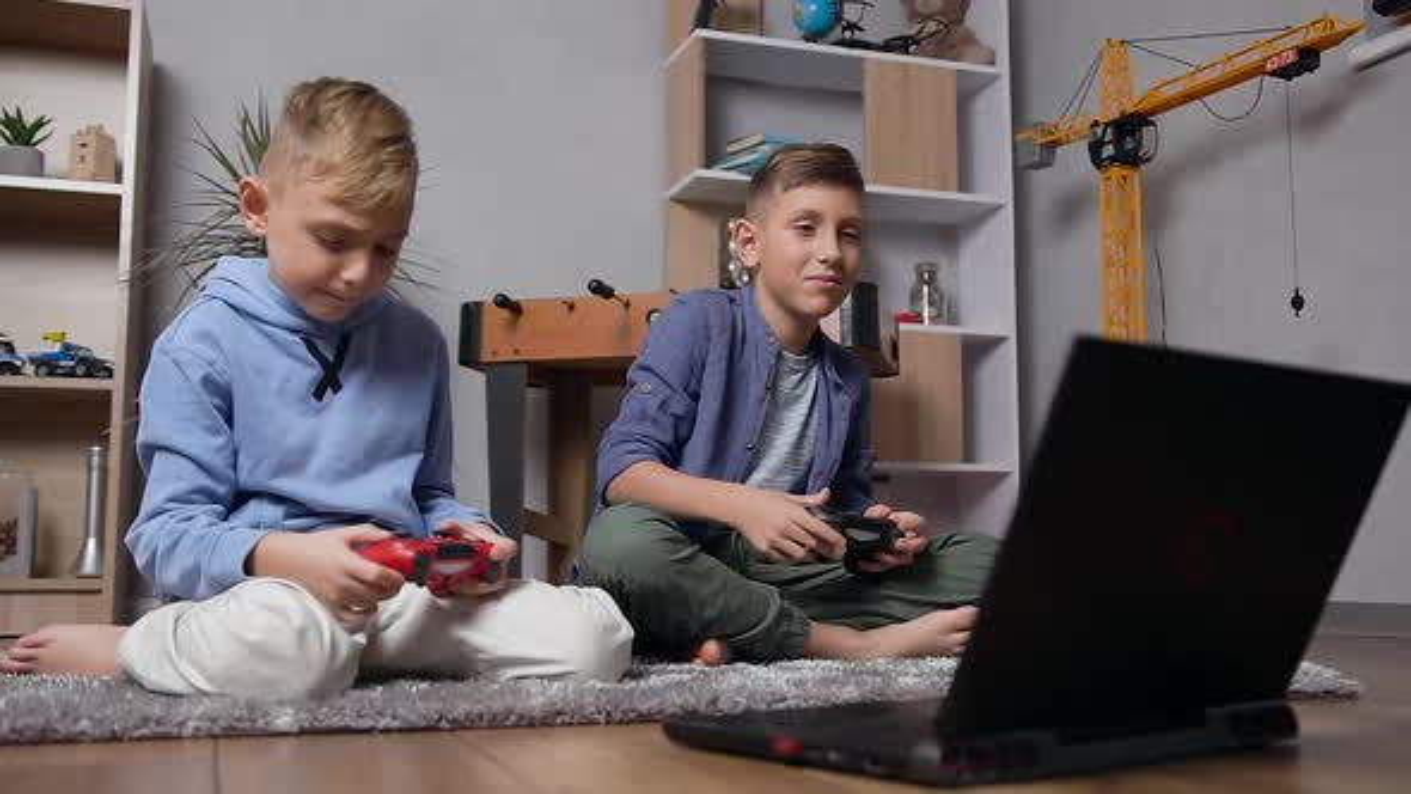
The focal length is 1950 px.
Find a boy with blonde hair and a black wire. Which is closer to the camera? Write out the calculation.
Boy with blonde hair: pixel (766, 460), depth ≈ 269.8 cm
Black wire: pixel (1292, 175), depth ≈ 361.6 cm
Depths: 269.8 < 361.6
Answer: boy with blonde hair
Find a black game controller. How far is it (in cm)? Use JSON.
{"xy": [859, 534], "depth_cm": 239.7}
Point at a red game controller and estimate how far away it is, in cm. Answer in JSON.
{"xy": [434, 560], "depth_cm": 197.7}
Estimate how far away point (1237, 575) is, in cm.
157.6
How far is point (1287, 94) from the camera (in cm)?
364.2
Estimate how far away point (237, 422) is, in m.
2.19
